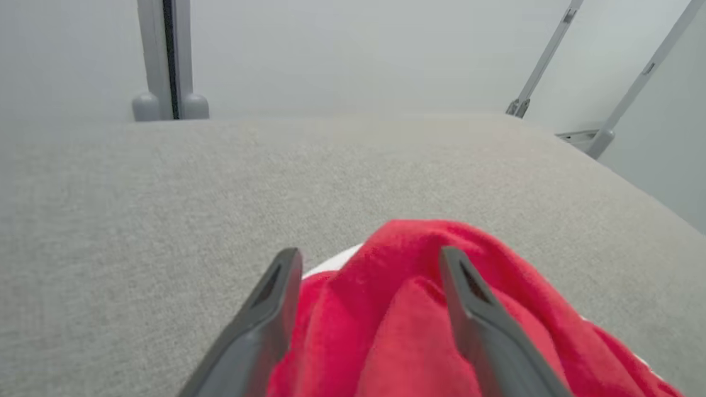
| range to the spot at 501,90 | 105.2 centimeters |
| estimated 3D distance, the spot at 592,393 to the spot at 619,119 | 123.1 centimeters |
| farther target (the spot at 619,119, the spot at 592,241) | The spot at 619,119 |
| nearer to lens (the spot at 276,93 / the spot at 295,173) | The spot at 295,173 |
| the spot at 222,159 camera range | 26.0 centimeters |
| distance the spot at 592,241 to the spot at 501,90 | 88.3 centimeters |
| estimated depth of the spot at 592,393 | 10.2 centimeters |
| direct distance the spot at 276,93–the spot at 295,173 | 48.1 centimeters |
